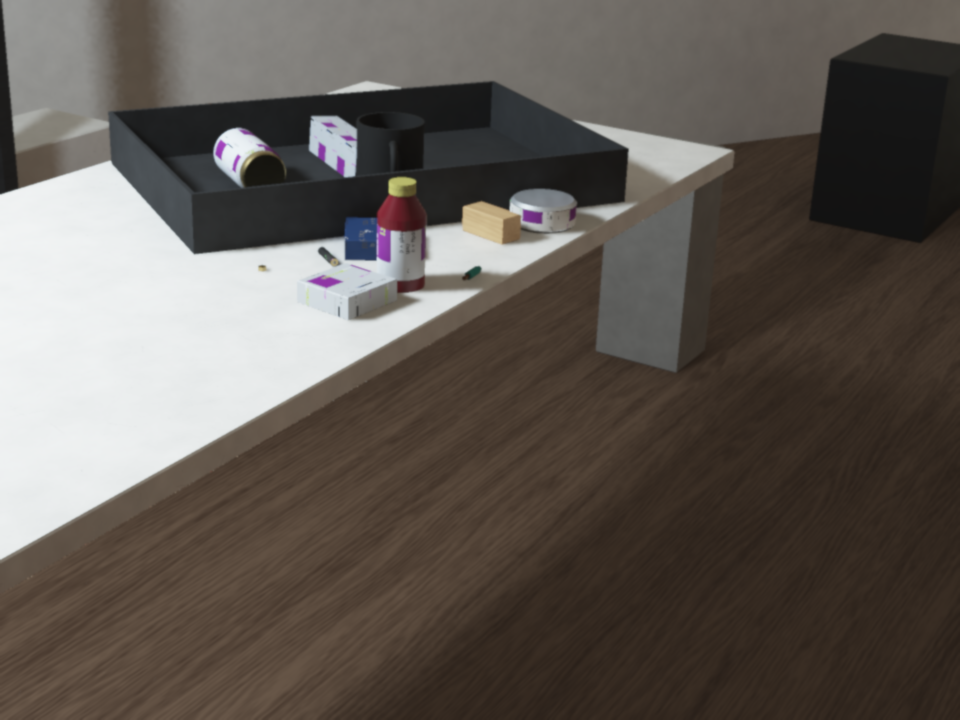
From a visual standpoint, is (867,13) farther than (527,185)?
Yes

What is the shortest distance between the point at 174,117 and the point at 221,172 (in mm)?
117

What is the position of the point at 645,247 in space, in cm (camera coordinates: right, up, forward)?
(40.9, 27.8, 372.6)

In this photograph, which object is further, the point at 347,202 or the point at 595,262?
the point at 595,262

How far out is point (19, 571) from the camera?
1177 mm

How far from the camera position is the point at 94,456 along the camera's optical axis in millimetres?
1318

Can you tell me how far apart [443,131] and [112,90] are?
8.264 feet

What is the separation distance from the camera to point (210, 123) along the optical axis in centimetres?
215.5

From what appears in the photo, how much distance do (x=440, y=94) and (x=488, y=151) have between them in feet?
0.450

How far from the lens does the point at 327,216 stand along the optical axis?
1853mm

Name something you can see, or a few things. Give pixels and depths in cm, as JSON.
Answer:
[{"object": "jar", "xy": [248, 159], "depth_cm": 196.1}, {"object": "box", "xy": [347, 291], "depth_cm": 163.0}]

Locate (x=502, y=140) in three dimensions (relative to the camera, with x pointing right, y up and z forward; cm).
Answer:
(3.4, 33.4, 229.5)

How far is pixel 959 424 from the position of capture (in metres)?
3.590

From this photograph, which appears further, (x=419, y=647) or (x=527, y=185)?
(x=419, y=647)

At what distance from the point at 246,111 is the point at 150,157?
0.958 feet

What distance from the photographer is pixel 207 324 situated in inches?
62.97

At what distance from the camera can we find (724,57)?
5648 millimetres

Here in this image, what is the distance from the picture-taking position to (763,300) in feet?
14.080
